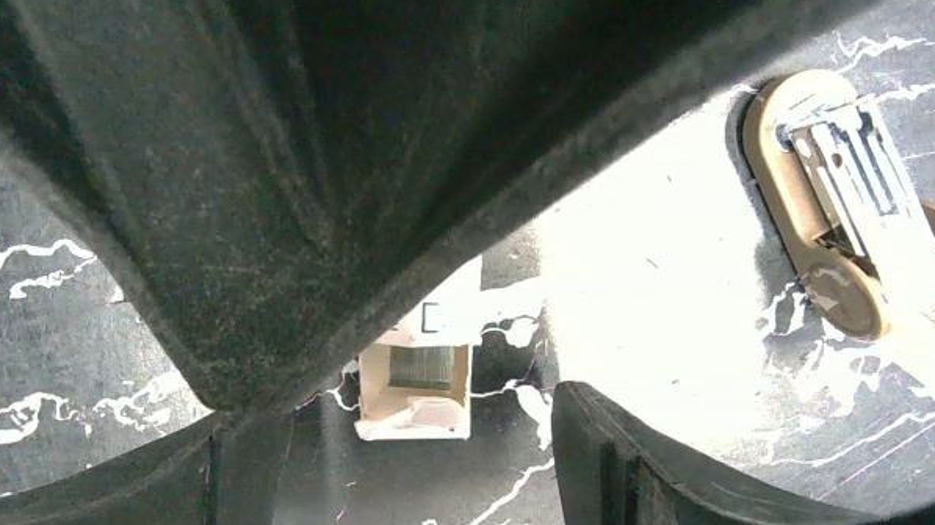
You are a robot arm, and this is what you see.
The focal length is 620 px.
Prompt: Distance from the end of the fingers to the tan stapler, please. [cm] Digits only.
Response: 11.1

